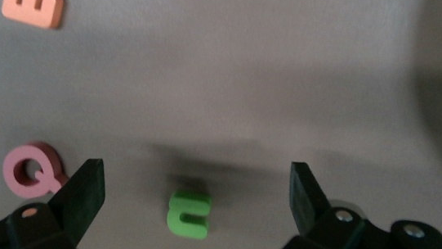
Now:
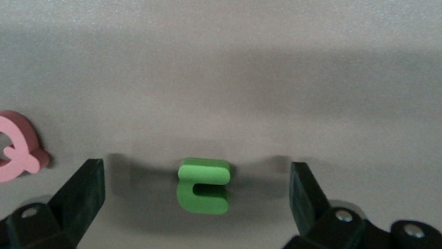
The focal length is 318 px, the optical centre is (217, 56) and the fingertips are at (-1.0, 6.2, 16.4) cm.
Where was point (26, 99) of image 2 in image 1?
[54, 133]
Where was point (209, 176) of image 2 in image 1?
[194, 207]
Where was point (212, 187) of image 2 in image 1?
[195, 217]
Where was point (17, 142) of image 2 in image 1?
[45, 167]
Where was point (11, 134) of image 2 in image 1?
[41, 161]
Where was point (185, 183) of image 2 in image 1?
[174, 212]
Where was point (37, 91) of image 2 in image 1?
[63, 126]
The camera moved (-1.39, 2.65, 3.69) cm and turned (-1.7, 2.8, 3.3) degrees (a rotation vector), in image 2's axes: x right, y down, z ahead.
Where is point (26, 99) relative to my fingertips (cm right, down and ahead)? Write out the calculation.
In image 1: (54, 133)
Lens distortion: small
With the camera's turn undone = (54, 133) rotated by (1.7, -2.8, -3.3) degrees = (40, 135)
Disparity in y = 135 - 99 = 36 px
Pixels from centre = 135 - 56 = 79 px
Depth = (focal length × move down - pixels from centre × move ahead) / disparity = (318 × 2.65 - 79 × 3.69) / 36 = (842.7 - 291.51) / 36 = 551.19 / 36 = 15.3 cm
Right of the camera = (x - centre x) × depth / focal length = (26 - 217) × 15.3 / 318 = -9.2 cm
Down from the camera = (y - centre y) × depth / focal length = (99 - 56) × 15.3 / 318 = 2.1 cm
From the fingertips = (right, down, depth) - fingertips = (-9.2, 2.1, 15.3) - (-1.0, 6.2, 16.4) = (-8.2, -4.1, -1.1) cm
Between the fingers? no
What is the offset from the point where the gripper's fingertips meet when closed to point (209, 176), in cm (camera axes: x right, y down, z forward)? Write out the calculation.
In image 1: (194, 207)
Lens distortion: small
With the camera's turn undone = (194, 207) rotated by (1.7, -2.8, -3.3) degrees = (187, 198)
Disparity in x = 187 - 209 = -22 px
Pixels from centre = 187 - 217 = -30 px
Depth = (focal length × move right - pixels from centre × move ahead) / disparity = (318 × (-1.39) - (-30) × 3.69) / (-22) = (-442.02 - (-110.7)) / (-22) = -331.32 / (-22) = 15.1 cm
Right of the camera = (x - centre x) × depth / focal length = (209 - 217) × 15.1 / 318 = -0.4 cm
Down from the camera = (y - centre y) × depth / focal length = (176 - 56) × 15.1 / 318 = 5.7 cm
From the fingertips = (right, down, depth) - fingertips = (-0.4, 5.7, 15.1) - (-1.0, 6.2, 16.4) = (0.6, -0.5, -1.3) cm
Between the fingers? yes
